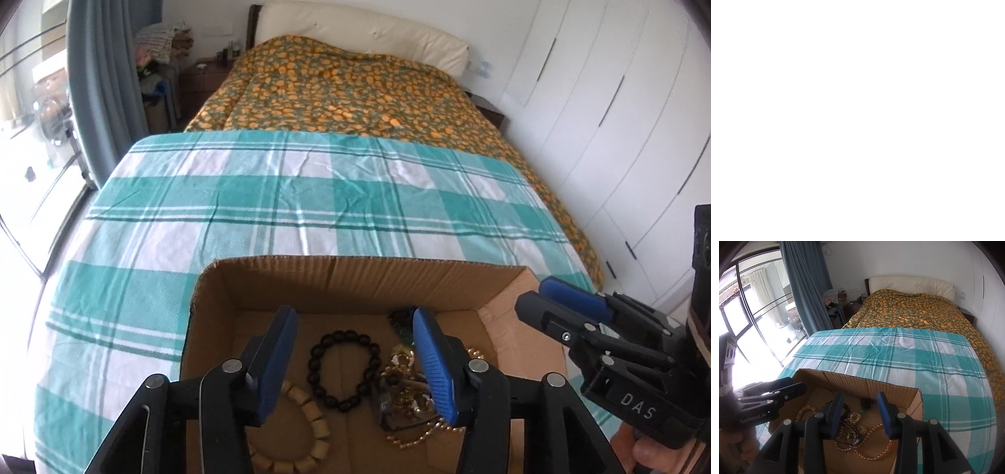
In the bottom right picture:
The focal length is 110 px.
> How far away from the viewer does the spot at <845, 410> sit (centimetres)?
About 24.9 cm.
> depth check: the spot at <918, 291> vs the green pendant seen at <866, 403>, which is farther
The spot at <918, 291>.
> Is the spot at <887, 405> farther from the camera than the spot at <809, 423>?
Yes.
> the spot at <798, 294> vs the spot at <855, 350>, which is further away
The spot at <798, 294>.
> Determine the distance from the spot at <798, 294> to the green pendant seen at <866, 403>. (in centimetres)
About 171.0 cm.
> What is the distance between the camera and the spot at <820, 350> (centimetres)?
About 47.8 cm.
